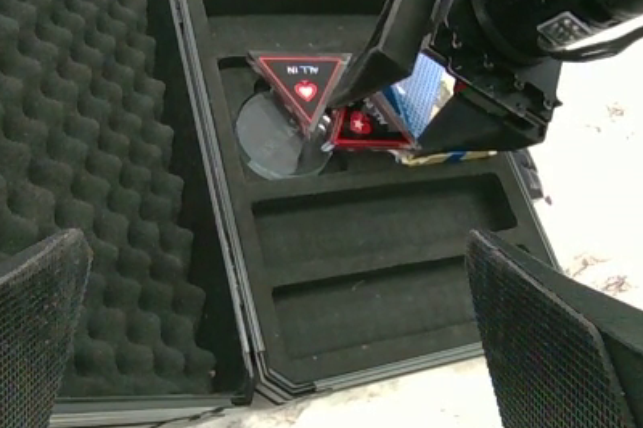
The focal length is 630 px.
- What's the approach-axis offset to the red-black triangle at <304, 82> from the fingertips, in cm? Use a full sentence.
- For the fingertips to be even with the red-black triangle at <304, 82>, the arm must advance 22.1 centimetres.
